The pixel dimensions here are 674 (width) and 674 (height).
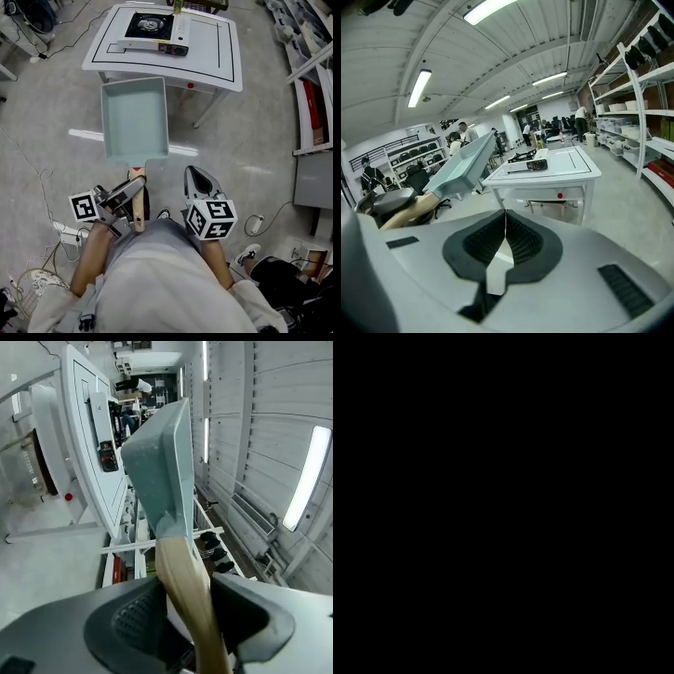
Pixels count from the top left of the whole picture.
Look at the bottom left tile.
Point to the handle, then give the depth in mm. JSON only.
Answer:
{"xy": [189, 597], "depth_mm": 77}

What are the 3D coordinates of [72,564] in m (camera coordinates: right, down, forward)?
(-1.032, 0.608, 1.342)

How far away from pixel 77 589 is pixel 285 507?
3.049m

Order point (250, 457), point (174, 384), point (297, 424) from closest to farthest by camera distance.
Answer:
point (297, 424) < point (250, 457) < point (174, 384)

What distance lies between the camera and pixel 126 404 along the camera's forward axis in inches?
163.87

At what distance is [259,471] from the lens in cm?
227.1

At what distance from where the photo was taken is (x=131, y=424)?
392.3 centimetres

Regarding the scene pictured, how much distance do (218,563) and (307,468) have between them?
162.1 cm

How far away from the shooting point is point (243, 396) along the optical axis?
1894 millimetres

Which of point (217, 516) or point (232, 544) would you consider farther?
point (217, 516)

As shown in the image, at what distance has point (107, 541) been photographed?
2.390 meters

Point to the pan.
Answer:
(162,462)

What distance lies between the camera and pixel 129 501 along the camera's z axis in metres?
3.198

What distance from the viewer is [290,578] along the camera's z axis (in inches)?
63.51

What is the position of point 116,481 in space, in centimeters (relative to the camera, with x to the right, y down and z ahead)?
(-31.2, -15.8, 85.8)

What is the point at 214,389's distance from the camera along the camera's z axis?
10.353 feet

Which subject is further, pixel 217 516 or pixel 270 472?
pixel 217 516

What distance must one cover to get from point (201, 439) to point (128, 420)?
2.545 m

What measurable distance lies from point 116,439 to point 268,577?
8.707ft
